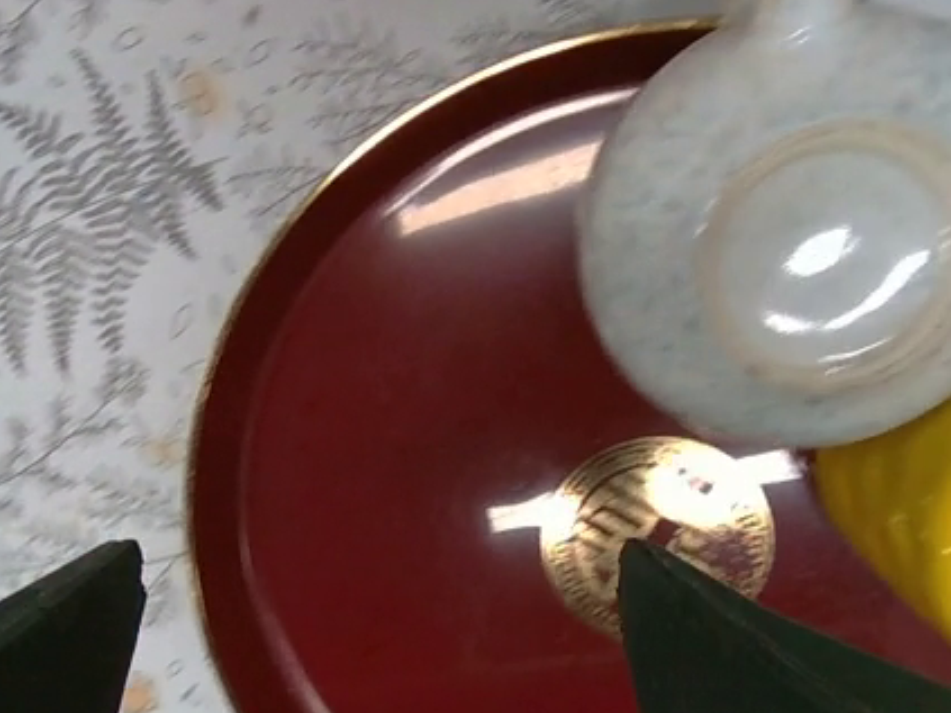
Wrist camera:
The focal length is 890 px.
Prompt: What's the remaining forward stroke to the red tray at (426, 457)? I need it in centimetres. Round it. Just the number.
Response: 10

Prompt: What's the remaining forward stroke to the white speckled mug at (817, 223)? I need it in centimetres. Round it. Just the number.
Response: 6

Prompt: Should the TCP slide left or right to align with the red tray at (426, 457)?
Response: right

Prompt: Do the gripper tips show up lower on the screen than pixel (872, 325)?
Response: yes

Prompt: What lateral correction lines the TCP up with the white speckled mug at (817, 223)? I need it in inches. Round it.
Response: right: 3

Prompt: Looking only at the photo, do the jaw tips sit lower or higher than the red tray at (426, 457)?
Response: lower

